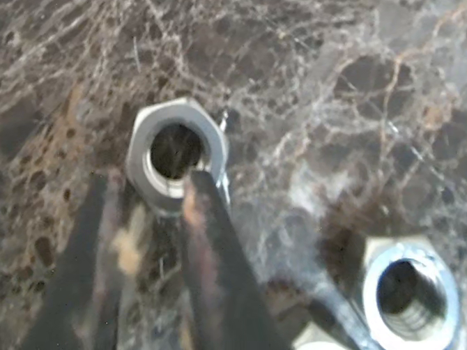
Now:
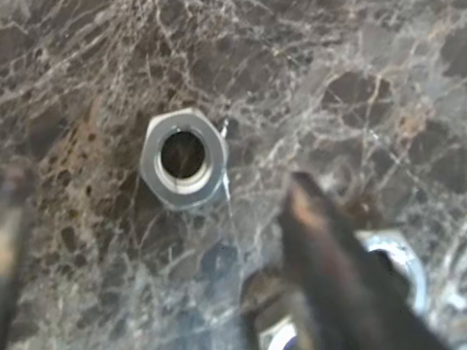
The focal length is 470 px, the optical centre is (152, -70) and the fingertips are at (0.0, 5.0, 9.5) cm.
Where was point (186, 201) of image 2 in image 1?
[179, 206]
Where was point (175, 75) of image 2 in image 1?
[167, 61]
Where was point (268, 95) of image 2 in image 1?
[273, 83]
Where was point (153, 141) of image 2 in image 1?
[142, 136]
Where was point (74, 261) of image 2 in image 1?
[50, 276]
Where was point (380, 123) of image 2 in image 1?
[400, 114]
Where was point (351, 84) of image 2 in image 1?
[367, 70]
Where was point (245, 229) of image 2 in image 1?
[247, 236]
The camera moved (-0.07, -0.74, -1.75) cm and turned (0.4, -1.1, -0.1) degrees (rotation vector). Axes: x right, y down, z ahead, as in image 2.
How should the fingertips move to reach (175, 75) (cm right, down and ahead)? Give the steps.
Match in image 1: (167, 61)
Lens distortion: small, but non-square pixels can throw off triangulation
Estimated depth: about 13.5 cm
Right of the camera: about 0.7 cm
Down from the camera: about 3.9 cm
From the fingertips = (right, down, depth) - fingertips = (0.7, 3.9, 13.5) - (0.0, 5.0, 9.5) = (0.7, -1.1, 4.0) cm
Between the fingers? no
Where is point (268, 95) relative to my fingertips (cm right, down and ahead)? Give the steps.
Match in image 1: (273, 83)
Lens distortion: small
Corrected for the turn = (273, 83) rotated by (-0.4, 1.1, 0.1) degrees = (283, 88)
Disparity in x = 283 - 268 = 15 px
Pixels from centre = 283 - 152 = 131 px
Depth = (focal length * move right - pixels from centre * move ahead) / disparity = (470 * (-0.07) - 131 * (-1.75)) / 15 = (-32.9 - (-229.25)) / 15 = 196.35 / 15 = 13.1 cm
Right of the camera: about 3.3 cm
Down from the camera: about 4.3 cm
From the fingertips = (right, down, depth) - fingertips = (3.3, 4.3, 13.1) - (0.0, 5.0, 9.5) = (3.3, -0.7, 3.6) cm
Between the fingers? no
